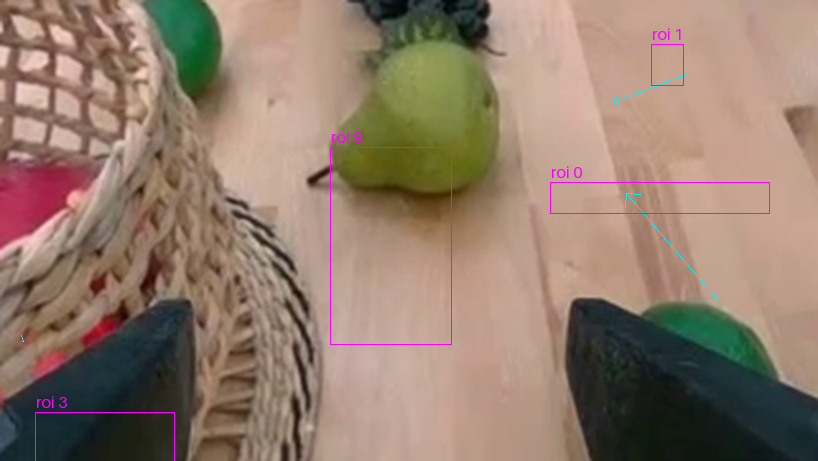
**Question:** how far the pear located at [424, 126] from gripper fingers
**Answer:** roughly 31.7 centimeters

